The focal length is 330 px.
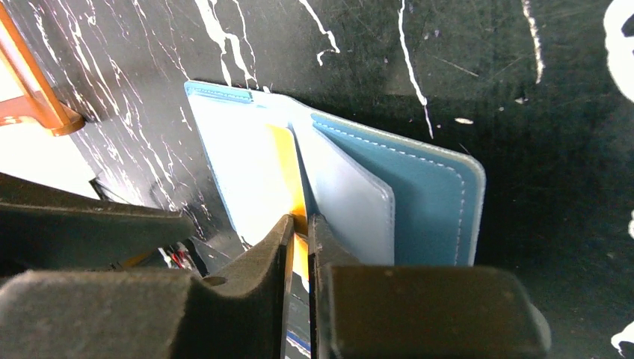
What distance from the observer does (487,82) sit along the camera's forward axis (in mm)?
76

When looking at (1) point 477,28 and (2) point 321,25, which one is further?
(2) point 321,25

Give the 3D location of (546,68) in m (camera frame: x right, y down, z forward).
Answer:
(0.048, -0.024, 0.067)

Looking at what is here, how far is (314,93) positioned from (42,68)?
484mm

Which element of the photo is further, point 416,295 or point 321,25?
point 321,25

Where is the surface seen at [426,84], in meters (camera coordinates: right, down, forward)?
(0.029, -0.026, 0.087)

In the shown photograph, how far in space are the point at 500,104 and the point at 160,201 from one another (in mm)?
353

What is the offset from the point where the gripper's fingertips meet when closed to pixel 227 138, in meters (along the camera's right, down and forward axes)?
(-0.038, -0.040, 0.015)

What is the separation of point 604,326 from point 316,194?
97mm

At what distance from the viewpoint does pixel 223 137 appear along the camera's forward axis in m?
0.168

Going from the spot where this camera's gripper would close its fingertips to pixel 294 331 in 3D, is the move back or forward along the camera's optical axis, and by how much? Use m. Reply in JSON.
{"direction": "forward", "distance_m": 0.131}

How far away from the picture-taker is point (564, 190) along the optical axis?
0.077m

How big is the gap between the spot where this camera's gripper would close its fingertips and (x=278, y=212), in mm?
19

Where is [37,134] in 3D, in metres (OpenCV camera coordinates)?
(-0.494, -0.084, 0.564)

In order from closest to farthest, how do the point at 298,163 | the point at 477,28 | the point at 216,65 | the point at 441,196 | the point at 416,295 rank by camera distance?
the point at 416,295 → the point at 477,28 → the point at 441,196 → the point at 298,163 → the point at 216,65

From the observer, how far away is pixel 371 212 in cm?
11.1

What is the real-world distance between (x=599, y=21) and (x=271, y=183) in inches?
4.86

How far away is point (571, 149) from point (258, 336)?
7.8 centimetres

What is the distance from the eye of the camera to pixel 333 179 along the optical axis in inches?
4.64

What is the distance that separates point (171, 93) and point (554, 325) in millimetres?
212

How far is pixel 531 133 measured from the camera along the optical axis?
0.248ft

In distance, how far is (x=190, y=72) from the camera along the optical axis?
0.168 meters

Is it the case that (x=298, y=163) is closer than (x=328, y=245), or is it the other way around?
(x=328, y=245)

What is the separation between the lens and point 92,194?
650 mm

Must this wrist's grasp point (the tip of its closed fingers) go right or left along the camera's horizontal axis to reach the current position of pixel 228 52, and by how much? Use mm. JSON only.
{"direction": "left", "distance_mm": 30}

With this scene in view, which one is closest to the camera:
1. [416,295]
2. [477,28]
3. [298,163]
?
[416,295]

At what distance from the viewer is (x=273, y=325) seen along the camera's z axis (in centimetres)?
8.5
